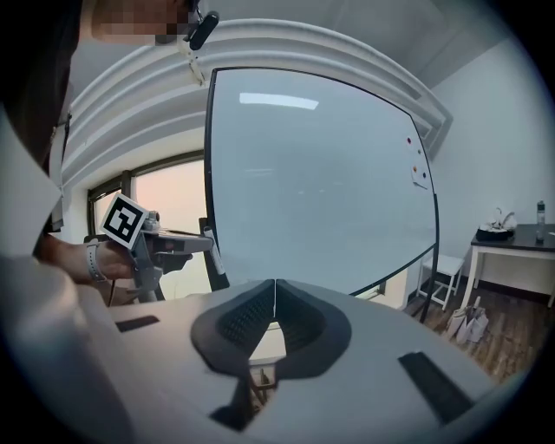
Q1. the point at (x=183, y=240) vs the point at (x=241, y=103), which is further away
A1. the point at (x=241, y=103)

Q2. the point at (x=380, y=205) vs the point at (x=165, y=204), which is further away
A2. the point at (x=165, y=204)

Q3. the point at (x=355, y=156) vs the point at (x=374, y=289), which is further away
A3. the point at (x=374, y=289)

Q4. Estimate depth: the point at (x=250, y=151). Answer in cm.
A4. 33.7 centimeters

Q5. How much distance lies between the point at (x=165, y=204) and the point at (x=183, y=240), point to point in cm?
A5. 126.0 centimeters

